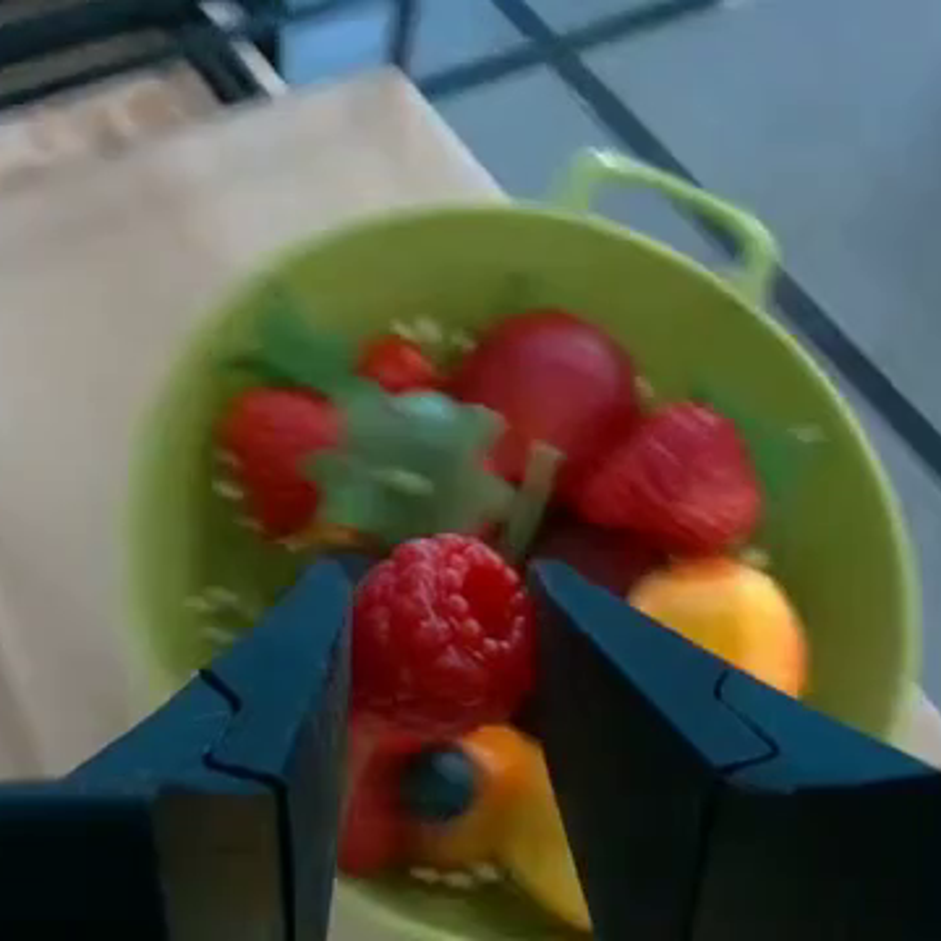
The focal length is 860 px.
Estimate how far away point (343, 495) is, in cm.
16.4
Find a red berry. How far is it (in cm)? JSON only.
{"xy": [673, 492], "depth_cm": 16.8}
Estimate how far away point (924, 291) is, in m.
1.67
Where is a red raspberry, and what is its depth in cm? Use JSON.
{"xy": [445, 641], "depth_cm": 9.6}
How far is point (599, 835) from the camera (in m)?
0.09
